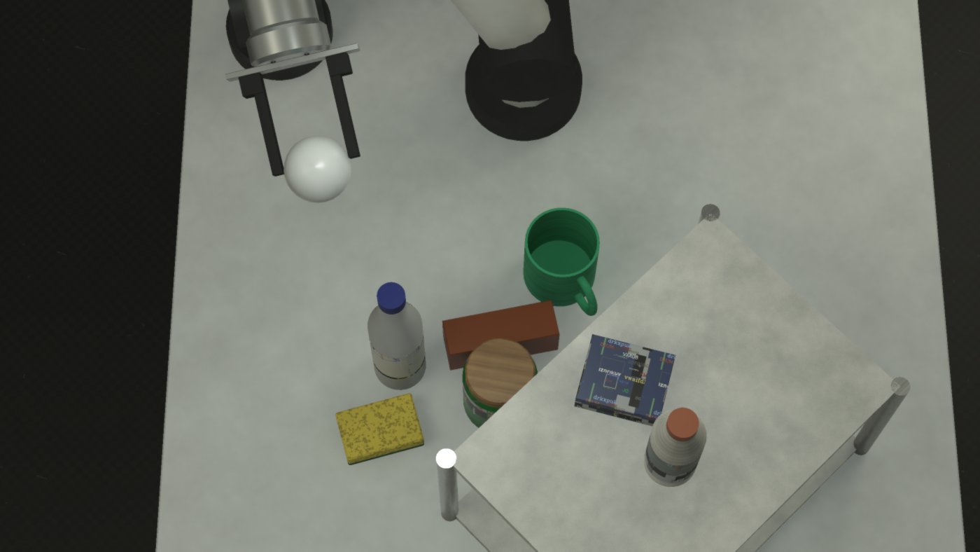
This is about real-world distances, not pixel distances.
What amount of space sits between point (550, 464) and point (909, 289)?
56.0 cm

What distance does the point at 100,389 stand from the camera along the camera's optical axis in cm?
295.1

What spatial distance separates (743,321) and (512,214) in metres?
0.392

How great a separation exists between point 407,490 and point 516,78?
48.3 cm

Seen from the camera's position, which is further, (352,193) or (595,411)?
(352,193)

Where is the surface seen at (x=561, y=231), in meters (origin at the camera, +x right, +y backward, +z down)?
(0.083, -2.240, -0.052)

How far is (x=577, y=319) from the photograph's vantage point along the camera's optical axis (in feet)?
7.331

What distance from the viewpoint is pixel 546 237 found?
2.250m

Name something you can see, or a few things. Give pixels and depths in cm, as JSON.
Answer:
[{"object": "mug", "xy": [562, 258], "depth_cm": 225.8}]

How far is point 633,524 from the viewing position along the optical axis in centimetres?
191.7

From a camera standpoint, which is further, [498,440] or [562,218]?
[562,218]

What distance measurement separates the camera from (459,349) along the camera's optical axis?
2.163m

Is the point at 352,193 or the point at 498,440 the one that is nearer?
the point at 498,440

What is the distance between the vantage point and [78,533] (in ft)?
9.417

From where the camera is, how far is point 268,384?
2.205 metres

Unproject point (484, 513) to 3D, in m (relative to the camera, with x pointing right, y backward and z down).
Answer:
(-0.007, -2.139, 0.266)

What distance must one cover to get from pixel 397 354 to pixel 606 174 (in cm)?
38.5

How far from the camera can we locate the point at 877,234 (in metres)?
2.274
